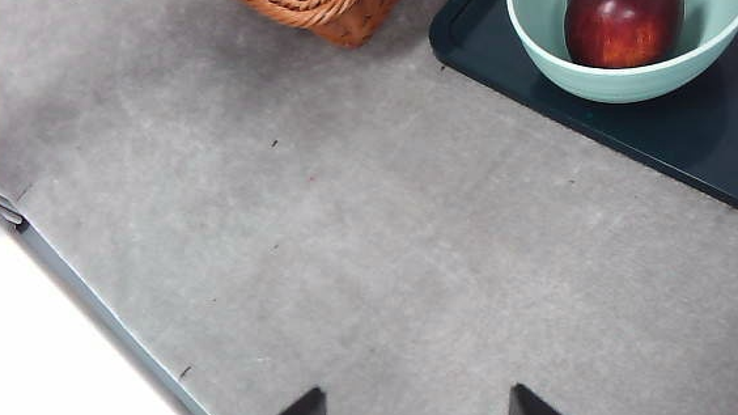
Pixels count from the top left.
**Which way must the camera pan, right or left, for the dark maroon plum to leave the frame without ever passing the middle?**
left

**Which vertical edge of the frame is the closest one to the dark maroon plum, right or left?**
right

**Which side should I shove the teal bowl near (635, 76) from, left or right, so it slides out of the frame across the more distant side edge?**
right

